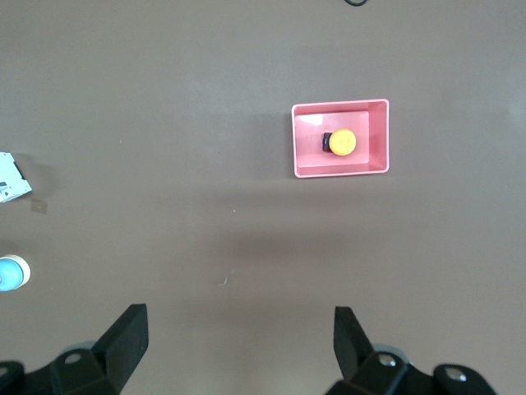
(1) will need to grip the yellow button near (342, 141), how wide is it
Solution: That'd be about 39 millimetres.
(2) Could you estimate how far the yellow button near (342, 141) is from the camera?
Solution: Around 469 millimetres.
